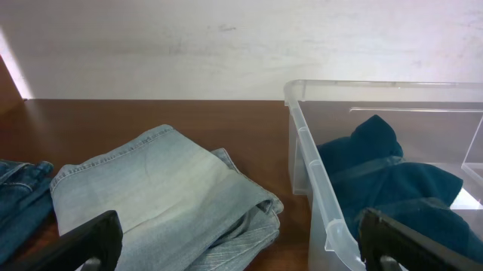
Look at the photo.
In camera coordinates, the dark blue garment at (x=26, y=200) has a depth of 279 mm.
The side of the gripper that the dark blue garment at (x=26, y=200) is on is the left.
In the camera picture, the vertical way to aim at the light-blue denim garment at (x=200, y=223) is down.
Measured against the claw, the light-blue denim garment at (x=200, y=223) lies left.
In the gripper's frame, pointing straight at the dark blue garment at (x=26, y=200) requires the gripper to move down.
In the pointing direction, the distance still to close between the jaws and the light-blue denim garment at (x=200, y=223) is 111 mm.
